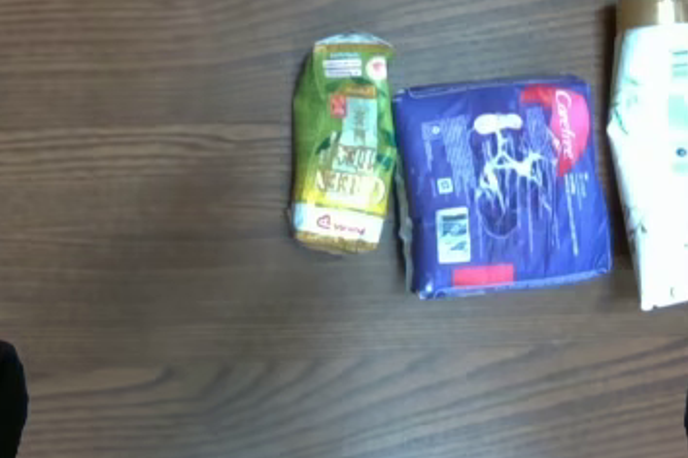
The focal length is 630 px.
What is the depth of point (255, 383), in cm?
42.4
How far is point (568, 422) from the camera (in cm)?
43.4
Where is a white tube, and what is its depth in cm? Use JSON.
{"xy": [663, 127], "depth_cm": 41.3}
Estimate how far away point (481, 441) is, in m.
0.43
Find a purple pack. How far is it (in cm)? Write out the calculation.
Position in the image: (504, 229)
Endpoints: (489, 82), (511, 288)
Apparent span = √((511 − 489)² + (288 − 82)²) = 207 px
Physical span ≈ 12.5 cm
Distance from the camera = focal length × physical span / apparent span = 630 × 12.5 / 207 = 38.0 cm
